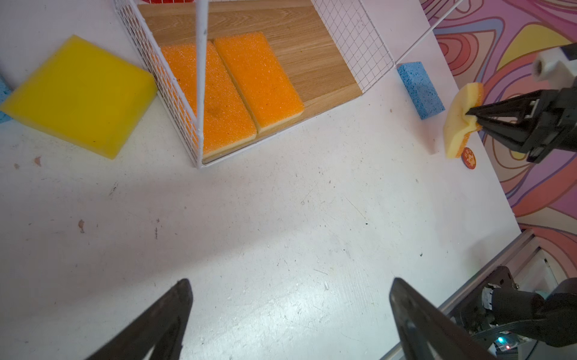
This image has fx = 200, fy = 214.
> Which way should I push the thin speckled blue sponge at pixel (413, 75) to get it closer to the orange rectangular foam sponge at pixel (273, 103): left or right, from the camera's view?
left
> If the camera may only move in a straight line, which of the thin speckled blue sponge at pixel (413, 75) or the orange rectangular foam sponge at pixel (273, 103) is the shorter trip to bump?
the orange rectangular foam sponge
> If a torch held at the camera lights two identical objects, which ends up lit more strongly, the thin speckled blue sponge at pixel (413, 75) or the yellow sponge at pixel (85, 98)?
the yellow sponge
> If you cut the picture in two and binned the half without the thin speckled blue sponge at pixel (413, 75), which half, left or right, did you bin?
left
